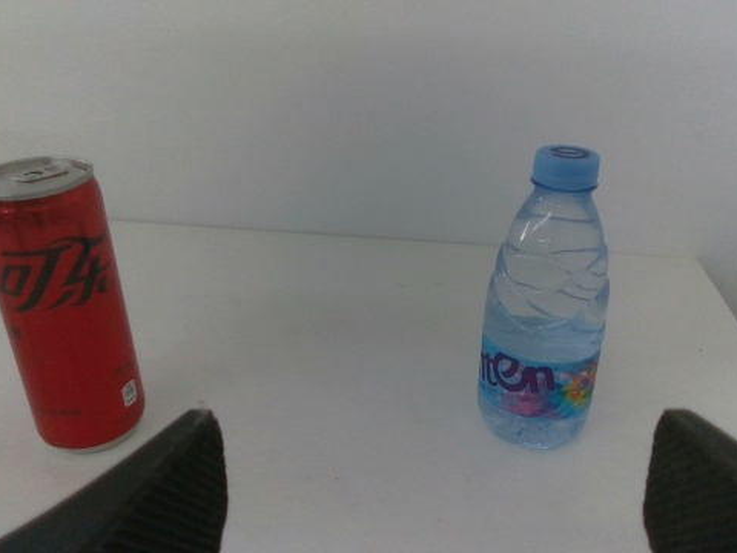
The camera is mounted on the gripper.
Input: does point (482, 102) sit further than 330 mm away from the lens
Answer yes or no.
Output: yes
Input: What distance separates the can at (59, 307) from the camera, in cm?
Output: 33.8 cm
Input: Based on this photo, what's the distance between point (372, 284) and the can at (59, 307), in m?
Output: 0.277 m
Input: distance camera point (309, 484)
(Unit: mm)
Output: 359 mm
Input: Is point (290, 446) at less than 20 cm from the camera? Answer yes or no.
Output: no
